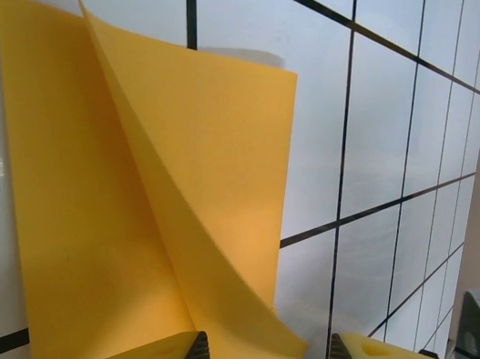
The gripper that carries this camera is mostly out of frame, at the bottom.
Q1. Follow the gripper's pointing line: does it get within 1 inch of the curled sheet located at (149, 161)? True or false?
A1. False.

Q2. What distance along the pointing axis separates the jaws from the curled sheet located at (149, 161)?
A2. 2.3 centimetres.

